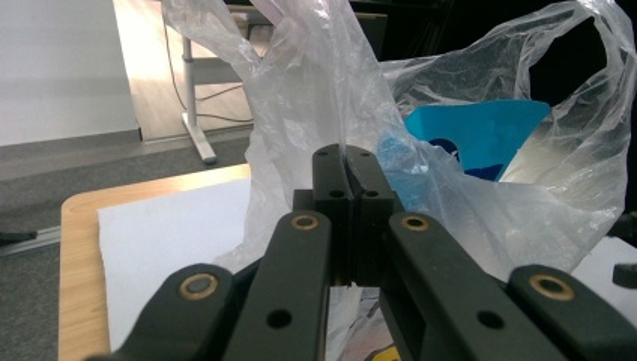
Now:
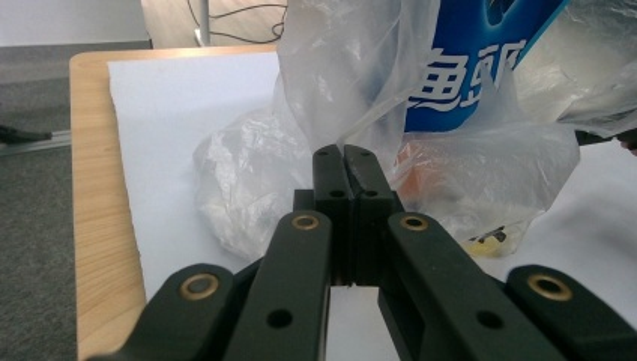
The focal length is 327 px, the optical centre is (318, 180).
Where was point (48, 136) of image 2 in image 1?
[33, 235]
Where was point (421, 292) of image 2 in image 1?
on the gripper
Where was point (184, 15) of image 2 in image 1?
[171, 99]
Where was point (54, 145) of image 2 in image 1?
[39, 244]
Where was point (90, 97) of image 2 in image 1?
[80, 247]
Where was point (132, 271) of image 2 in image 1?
out of view
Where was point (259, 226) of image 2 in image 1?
out of view
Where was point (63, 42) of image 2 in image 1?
[55, 138]
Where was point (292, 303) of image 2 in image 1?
on the gripper
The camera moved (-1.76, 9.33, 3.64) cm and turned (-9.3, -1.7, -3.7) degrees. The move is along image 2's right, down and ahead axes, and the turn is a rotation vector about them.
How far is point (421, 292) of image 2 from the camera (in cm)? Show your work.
Same point in image 1: it moves with the camera, so can't triangulate
Depth by eye ≈ 6.0 cm
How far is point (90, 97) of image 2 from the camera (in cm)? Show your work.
Same point in image 1: (80, 247)
Lens distortion: small
Corrected for the turn = (80, 247) rotated by (9.3, 1.7, 3.7) degrees = (96, 178)
Parallax in y = 178 − 97 = 81 px
Pixels from centre = 178 − 180 = -2 px
Depth = (focal length × move down − pixels from centre × move ahead) / parallax = (327 × 9.33 − (-2) × 3.64) / 81 = (3050.91 − (-7.28)) / 81 = 3058.19 / 81 = 37.8 cm
